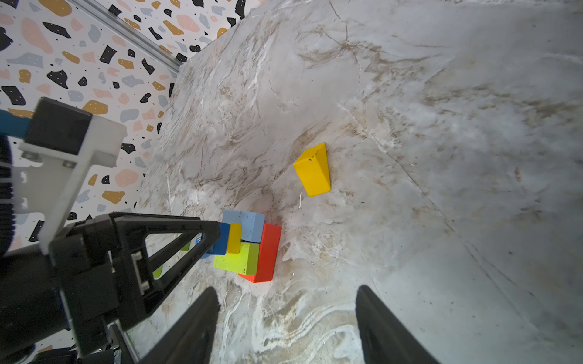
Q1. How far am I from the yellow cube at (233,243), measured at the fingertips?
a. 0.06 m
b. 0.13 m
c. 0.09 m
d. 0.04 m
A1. b

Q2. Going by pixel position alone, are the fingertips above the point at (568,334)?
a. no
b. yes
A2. b

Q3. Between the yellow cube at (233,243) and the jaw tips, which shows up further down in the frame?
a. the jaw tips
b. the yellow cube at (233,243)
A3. a

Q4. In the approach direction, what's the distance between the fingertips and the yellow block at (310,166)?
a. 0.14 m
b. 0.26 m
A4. a

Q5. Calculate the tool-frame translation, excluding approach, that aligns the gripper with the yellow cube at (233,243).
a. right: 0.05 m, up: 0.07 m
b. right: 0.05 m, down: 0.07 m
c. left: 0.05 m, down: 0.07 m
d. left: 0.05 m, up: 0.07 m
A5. c

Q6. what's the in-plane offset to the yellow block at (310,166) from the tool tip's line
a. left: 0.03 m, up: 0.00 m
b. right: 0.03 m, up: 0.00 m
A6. b

